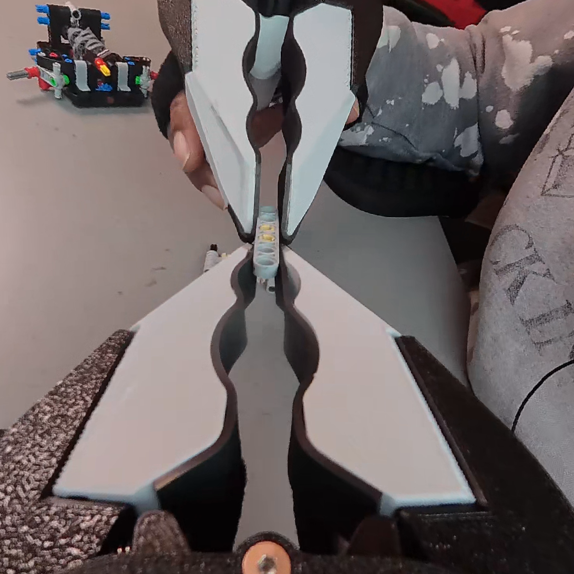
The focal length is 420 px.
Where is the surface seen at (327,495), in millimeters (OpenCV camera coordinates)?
(7, 35, 71)

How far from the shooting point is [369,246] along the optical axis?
33.2 cm

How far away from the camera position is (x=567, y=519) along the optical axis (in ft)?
0.204

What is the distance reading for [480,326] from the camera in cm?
27.4

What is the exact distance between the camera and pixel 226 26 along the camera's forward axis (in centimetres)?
16.3

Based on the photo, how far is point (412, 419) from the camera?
77 millimetres

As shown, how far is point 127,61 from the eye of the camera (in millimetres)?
336

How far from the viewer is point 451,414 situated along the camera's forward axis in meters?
0.078

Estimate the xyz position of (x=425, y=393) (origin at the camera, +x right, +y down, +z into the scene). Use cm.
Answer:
(2.6, 2.0, 8.2)

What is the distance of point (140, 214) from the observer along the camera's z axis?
0.270 m

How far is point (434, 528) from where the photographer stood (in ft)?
0.197
